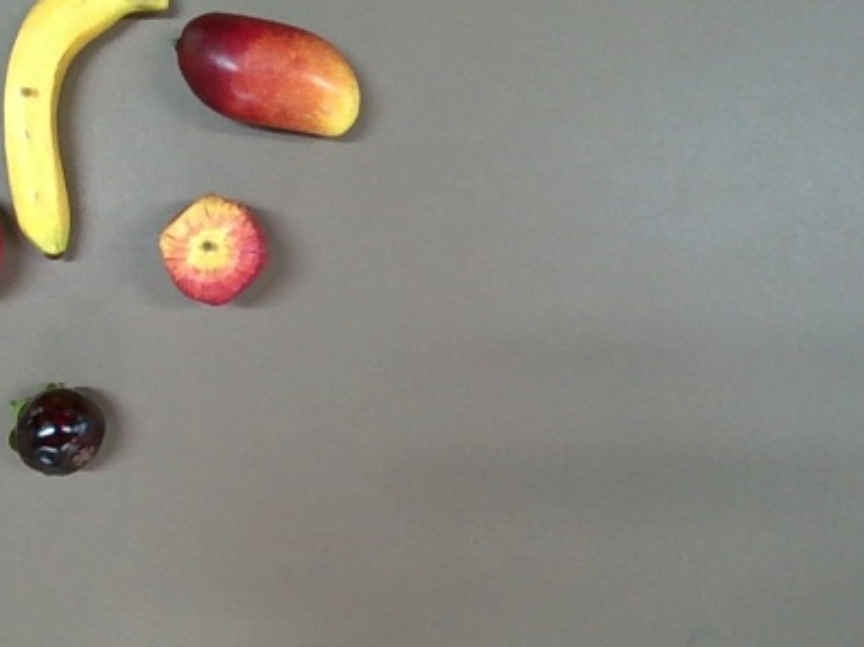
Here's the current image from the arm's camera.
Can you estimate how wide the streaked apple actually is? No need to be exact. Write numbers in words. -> Sixty-seven millimetres
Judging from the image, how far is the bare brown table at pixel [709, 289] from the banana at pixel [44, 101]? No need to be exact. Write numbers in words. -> Four hundred seventy-five millimetres
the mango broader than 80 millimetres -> No
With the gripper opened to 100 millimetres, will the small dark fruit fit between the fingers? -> Yes
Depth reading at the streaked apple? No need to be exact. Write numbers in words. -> Five hundred thirty-six millimetres
